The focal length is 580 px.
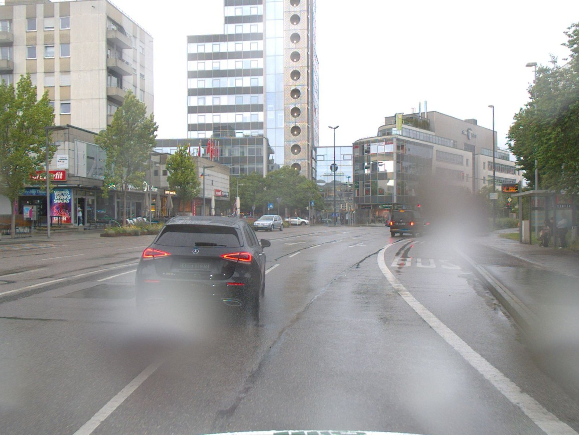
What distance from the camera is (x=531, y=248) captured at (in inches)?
1066

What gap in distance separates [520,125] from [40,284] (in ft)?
51.6

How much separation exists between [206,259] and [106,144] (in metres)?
44.0

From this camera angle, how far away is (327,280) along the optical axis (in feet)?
45.8

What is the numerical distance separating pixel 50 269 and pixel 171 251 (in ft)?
29.0

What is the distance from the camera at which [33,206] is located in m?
42.3

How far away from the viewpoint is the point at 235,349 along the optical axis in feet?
23.9

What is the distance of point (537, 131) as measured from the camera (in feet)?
64.8

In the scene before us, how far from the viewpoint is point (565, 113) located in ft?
63.7

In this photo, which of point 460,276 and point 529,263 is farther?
point 529,263

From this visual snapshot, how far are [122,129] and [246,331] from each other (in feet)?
142

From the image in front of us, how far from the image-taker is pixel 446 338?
743 cm

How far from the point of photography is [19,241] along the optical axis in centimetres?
2778

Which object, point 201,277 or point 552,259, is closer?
point 201,277

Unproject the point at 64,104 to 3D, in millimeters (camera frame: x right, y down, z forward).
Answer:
(-24964, -11919, 64692)

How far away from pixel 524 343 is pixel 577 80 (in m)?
15.7

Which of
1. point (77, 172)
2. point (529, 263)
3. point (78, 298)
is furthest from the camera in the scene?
point (77, 172)

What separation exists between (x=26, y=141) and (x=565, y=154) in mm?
27936

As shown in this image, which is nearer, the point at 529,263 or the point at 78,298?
the point at 78,298

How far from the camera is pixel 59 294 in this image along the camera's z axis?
33.4 feet

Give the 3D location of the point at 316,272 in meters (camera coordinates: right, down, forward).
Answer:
(0.73, 1.42, 15.76)

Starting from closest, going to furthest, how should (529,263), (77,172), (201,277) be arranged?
(201,277) → (529,263) → (77,172)

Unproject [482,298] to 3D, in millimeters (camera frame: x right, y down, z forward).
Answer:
(3780, 1509, 11473)
